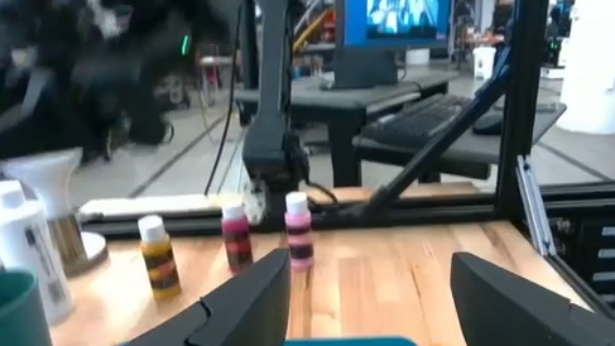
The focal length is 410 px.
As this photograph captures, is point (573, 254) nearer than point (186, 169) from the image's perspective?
Yes

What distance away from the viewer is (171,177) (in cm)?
352.8

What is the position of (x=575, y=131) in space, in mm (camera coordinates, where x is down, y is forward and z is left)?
(-408, 3876, -2647)

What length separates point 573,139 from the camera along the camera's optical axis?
3671 mm

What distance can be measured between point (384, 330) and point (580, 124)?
4251 millimetres

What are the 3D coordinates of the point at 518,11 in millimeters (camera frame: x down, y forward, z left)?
(-213, 533, -280)

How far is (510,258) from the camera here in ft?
1.720

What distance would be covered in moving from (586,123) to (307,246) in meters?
4.206

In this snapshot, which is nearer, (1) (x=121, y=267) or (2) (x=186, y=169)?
(1) (x=121, y=267)

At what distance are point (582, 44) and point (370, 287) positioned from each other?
13.522 ft

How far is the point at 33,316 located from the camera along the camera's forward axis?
32.2 cm

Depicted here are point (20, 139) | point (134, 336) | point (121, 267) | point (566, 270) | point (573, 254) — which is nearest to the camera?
point (20, 139)

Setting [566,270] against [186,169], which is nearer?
[566,270]

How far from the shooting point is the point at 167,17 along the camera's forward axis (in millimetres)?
365

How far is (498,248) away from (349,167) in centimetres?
46.8

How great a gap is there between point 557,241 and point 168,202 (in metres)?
0.692

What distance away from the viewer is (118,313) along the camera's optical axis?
484 mm

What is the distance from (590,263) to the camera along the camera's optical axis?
62.5 cm

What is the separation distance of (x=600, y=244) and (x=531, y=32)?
35.5 centimetres

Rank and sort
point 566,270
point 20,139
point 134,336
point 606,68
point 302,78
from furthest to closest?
point 606,68 → point 302,78 → point 566,270 → point 134,336 → point 20,139

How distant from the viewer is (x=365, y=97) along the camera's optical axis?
956 mm

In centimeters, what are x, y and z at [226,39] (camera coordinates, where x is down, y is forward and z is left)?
(-13.3, 42.5, 8.0)

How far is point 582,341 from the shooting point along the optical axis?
5.7 centimetres
